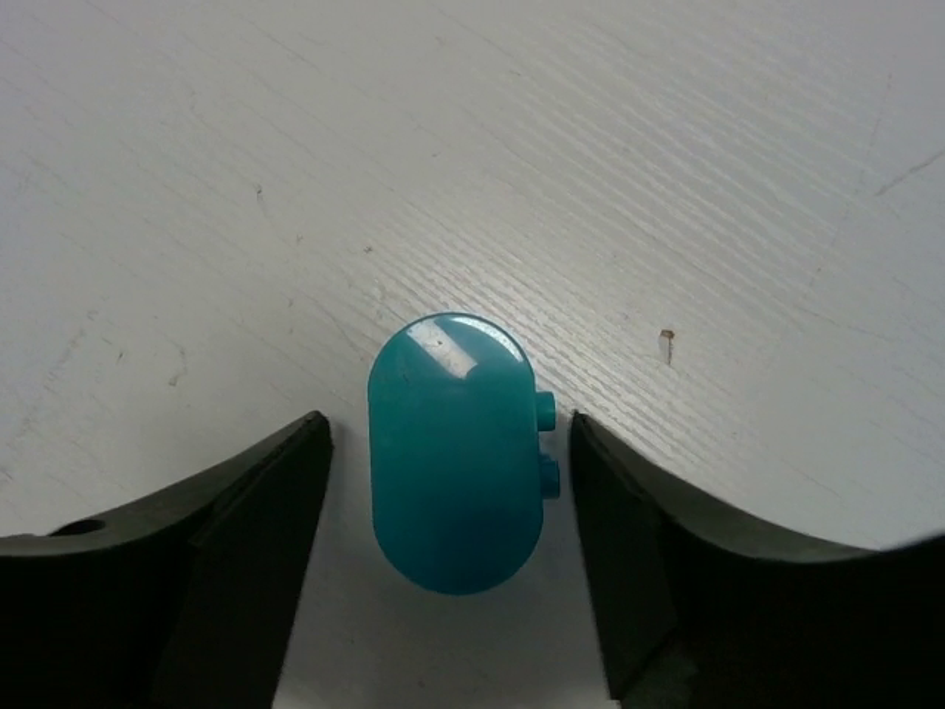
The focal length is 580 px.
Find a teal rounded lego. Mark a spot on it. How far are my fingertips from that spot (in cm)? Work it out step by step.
Where the fingertips would meet: pixel (448, 427), depth ≈ 14.9 cm
Teal rounded lego: pixel (464, 476), depth ≈ 12.6 cm
Forward = object depth - fingertip depth = 12.6 - 14.9 = -2.3 cm
Right of the fingertips ≈ 0.4 cm
Down from the fingertips ≈ 0.8 cm
Distance = √(forward² + right² + down²) = √((-2.3)² + 0.4² + 0.8²) = 2.5 cm
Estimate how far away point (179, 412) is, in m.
0.162
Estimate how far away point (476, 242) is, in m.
0.163
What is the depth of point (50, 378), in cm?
16.4
